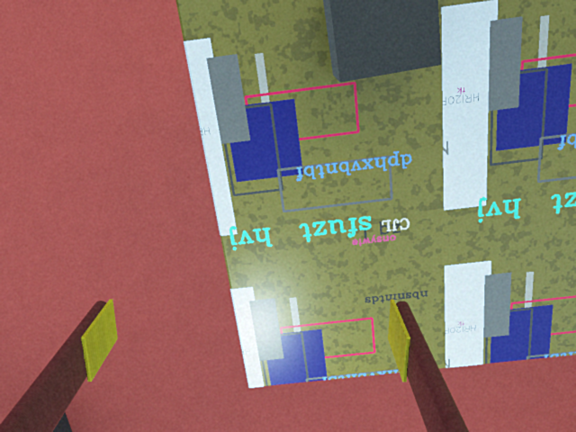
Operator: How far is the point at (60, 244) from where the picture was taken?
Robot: Approximately 133.0 cm.
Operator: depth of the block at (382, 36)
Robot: Approximately 35.2 cm.
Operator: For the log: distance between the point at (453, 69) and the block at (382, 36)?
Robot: Approximately 10.0 cm.
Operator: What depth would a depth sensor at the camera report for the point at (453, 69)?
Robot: Approximately 41.9 cm.
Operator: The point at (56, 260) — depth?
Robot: Approximately 134.8 cm.
